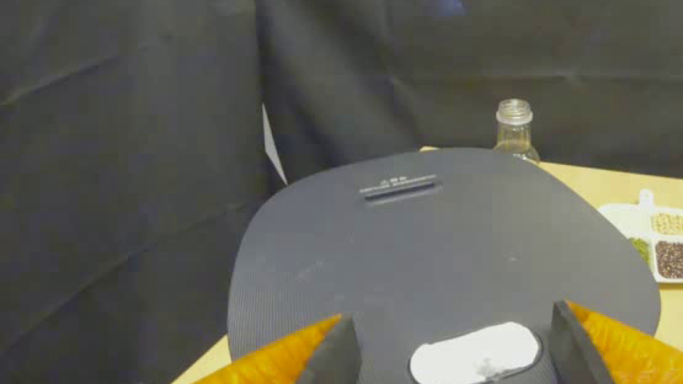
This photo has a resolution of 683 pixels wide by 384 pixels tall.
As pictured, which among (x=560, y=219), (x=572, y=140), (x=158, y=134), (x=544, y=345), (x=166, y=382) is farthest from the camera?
(x=166, y=382)

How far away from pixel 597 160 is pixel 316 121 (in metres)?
0.58

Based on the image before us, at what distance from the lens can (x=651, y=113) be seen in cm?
50.6

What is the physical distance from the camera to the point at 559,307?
133 mm

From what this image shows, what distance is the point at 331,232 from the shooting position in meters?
0.24

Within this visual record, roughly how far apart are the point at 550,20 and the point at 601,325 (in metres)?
0.61

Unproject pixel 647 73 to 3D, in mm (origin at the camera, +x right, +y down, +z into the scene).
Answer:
(496, -221, 473)

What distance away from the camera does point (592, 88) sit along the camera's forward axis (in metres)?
0.55

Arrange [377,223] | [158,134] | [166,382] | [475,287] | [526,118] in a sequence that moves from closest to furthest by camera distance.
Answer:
[475,287] < [377,223] < [526,118] < [158,134] < [166,382]

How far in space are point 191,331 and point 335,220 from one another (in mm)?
770

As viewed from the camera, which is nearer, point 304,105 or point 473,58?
point 473,58

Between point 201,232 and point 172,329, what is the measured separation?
27.3 cm

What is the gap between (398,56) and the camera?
0.71 meters

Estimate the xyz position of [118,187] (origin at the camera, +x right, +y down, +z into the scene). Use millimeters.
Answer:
(-440, 4, 674)

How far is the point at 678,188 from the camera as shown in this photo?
46.9 cm

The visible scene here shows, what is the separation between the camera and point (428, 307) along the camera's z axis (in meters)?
0.17

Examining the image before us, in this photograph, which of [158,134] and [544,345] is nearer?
[544,345]

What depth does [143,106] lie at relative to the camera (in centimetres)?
67.0

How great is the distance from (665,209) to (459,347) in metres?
0.50

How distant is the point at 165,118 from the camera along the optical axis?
0.71 meters

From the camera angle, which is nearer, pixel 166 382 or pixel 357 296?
pixel 357 296

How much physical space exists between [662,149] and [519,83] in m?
0.31

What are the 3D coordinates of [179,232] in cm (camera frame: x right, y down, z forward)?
(-34.8, 9.9, 77.7)
